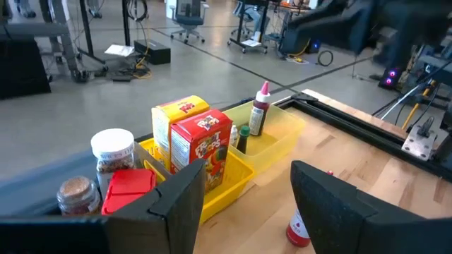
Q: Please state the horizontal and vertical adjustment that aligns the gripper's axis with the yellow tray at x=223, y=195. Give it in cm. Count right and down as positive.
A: (-1.6, 12.2)
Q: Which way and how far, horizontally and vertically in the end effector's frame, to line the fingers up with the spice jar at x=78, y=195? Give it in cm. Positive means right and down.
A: (-17.5, 9.7)
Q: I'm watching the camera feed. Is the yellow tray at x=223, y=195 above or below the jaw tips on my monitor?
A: below
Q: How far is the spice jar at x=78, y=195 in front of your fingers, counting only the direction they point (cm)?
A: 11.1
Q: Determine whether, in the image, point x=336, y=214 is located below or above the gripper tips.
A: below
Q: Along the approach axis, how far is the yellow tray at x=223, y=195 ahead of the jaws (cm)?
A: 14.8
